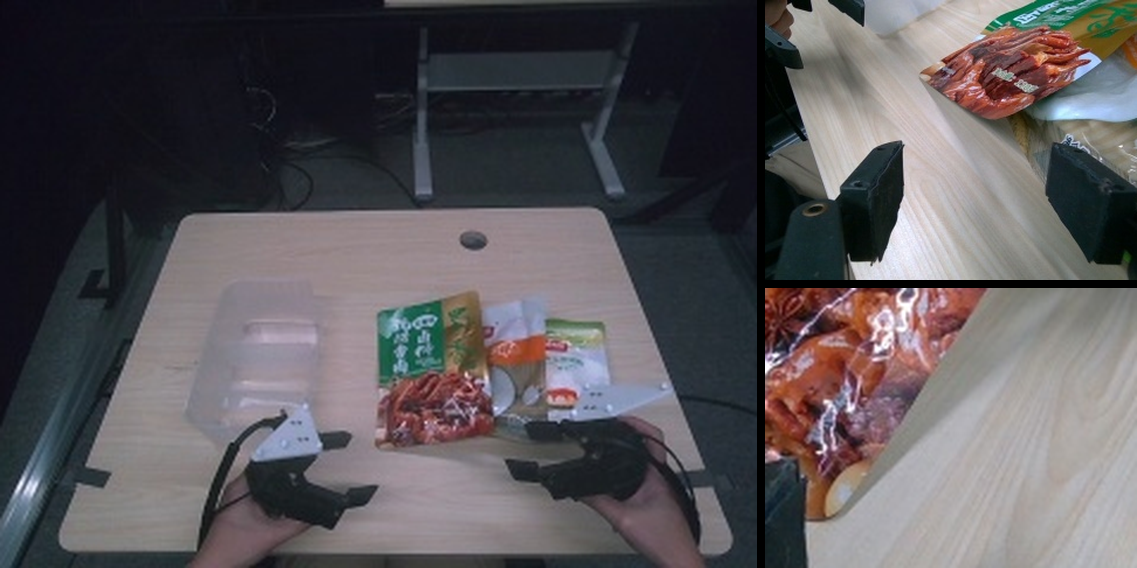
1. hey which is further back, the green packet at column 792, row 325 or pixel column 873, row 566
Options: the green packet at column 792, row 325 | pixel column 873, row 566
the green packet at column 792, row 325
2. Pixel column 1058, row 323: how much farther than pixel column 1087, row 452?
Options: 2.8 centimetres | 5.2 centimetres
5.2 centimetres
3. Tell me the distance between the camera and pixel column 902, row 462.
Options: 19.0 centimetres | 27.2 centimetres
19.0 centimetres
4. Measure pixel column 1111, row 313 to the green packet at column 792, row 325, straight line.
Options: 3.3 centimetres | 7.3 centimetres | 16.0 centimetres
16.0 centimetres
5. Checking: how far is pixel column 897, row 340 from pixel column 1087, row 452?
Options: 1.8 centimetres | 8.5 centimetres | 3.9 centimetres | 0.8 centimetres
8.5 centimetres
6. Calculate the distance from pixel column 902, row 462 to pixel column 873, row 566.
Options: 4.2 centimetres | 9.3 centimetres
4.2 centimetres
7. Compare pixel column 1111, row 313 with pixel column 834, row 489: which one is closer to the camera?
Options: pixel column 834, row 489 | pixel column 1111, row 313
pixel column 834, row 489
